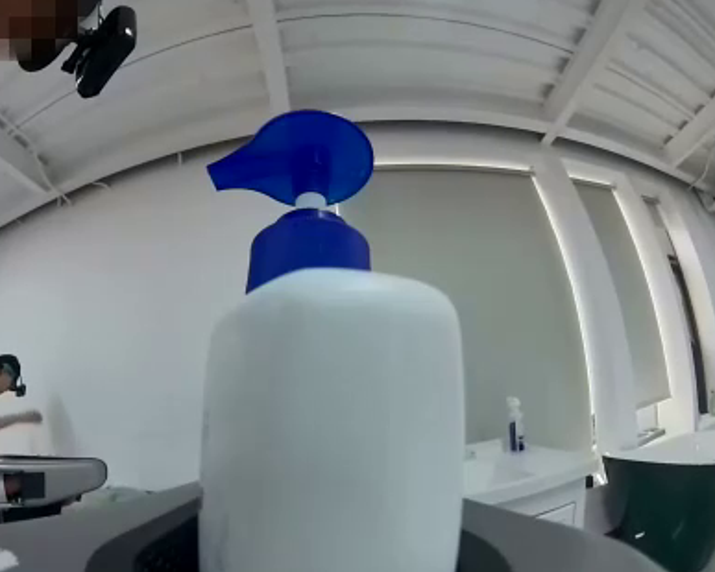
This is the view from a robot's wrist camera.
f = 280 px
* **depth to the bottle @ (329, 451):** 5 cm
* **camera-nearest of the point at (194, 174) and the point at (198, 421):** the point at (198, 421)
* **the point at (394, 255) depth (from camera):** 159 cm
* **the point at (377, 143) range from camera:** 171 cm
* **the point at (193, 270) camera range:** 130 cm
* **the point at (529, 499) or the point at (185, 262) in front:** the point at (529, 499)
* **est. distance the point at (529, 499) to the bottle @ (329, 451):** 96 cm
